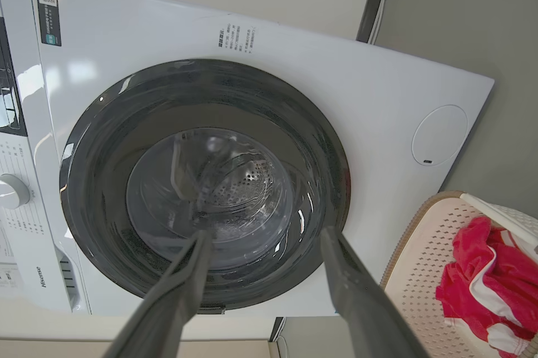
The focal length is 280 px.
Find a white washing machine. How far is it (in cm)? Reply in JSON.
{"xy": [177, 118], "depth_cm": 43.8}
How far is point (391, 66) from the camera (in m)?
0.451
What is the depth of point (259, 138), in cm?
47.7
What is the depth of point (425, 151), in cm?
53.6
